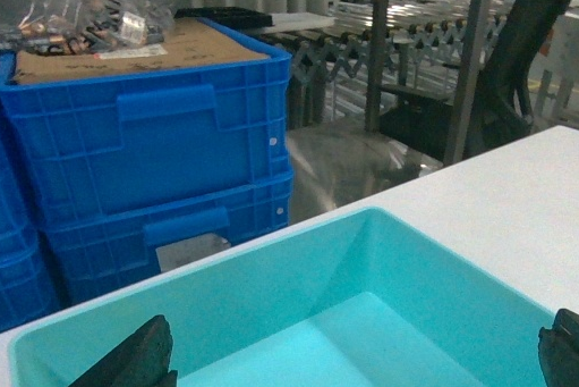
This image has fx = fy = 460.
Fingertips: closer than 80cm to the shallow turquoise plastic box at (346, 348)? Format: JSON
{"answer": true}
